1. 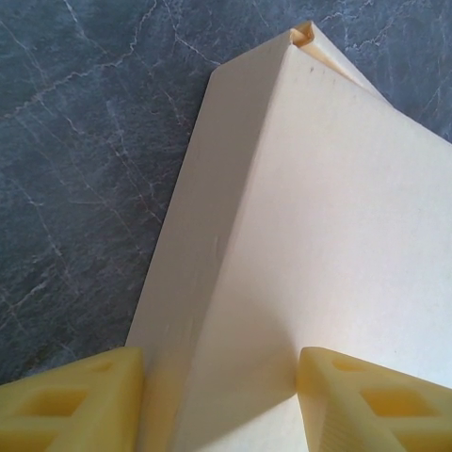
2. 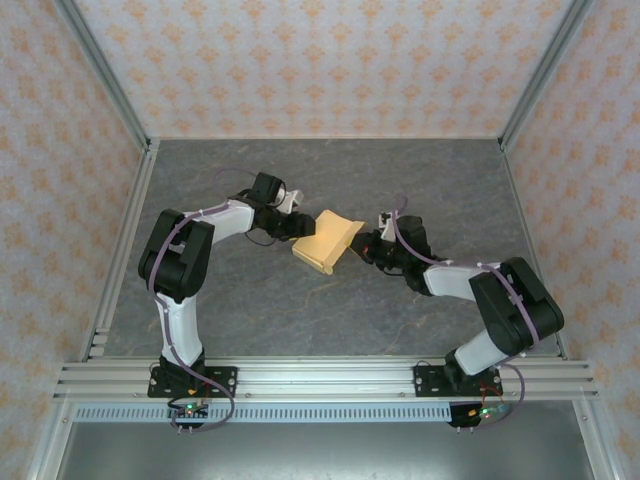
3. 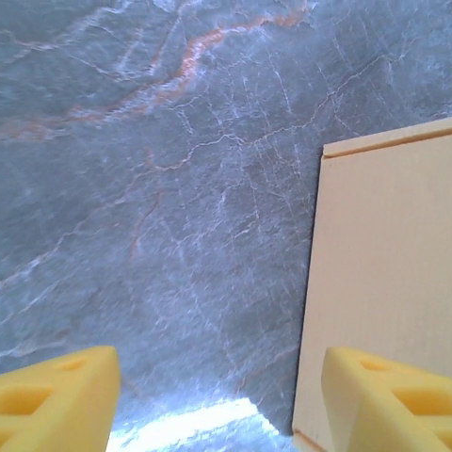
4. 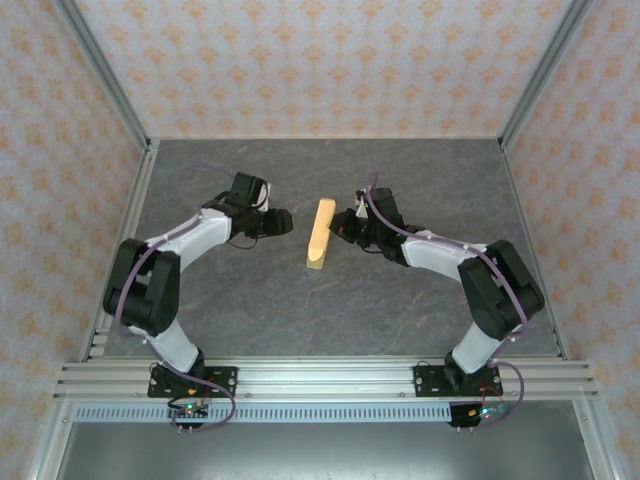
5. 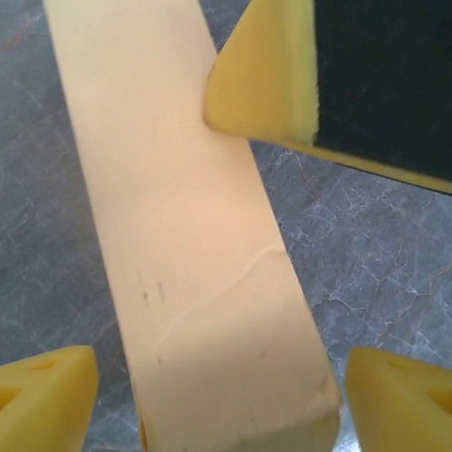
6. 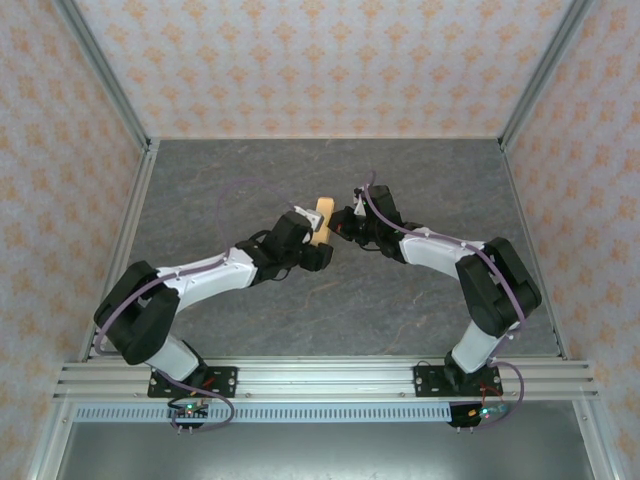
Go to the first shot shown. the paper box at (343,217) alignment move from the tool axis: right by 1.2 in, up by 1.3 in
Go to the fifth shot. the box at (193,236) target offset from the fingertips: left by 0.3 in, up by 1.3 in, forward by 0.3 in
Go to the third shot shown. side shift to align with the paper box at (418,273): right by 2.9 in
